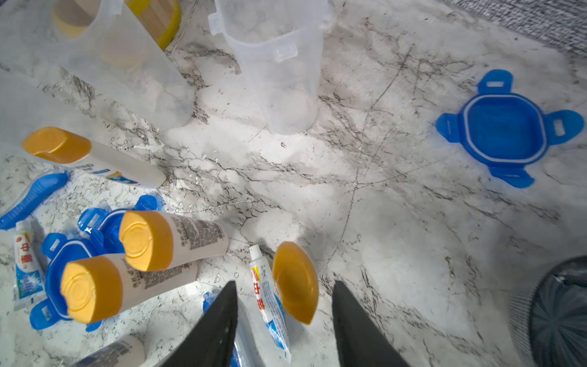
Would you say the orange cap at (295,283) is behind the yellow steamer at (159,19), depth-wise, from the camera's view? no
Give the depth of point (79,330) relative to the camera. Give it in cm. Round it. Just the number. 24
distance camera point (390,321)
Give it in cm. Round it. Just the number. 21
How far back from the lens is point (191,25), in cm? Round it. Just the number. 33
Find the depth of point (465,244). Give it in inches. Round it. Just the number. 8
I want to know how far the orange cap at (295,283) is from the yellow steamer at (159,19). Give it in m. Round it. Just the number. 0.38
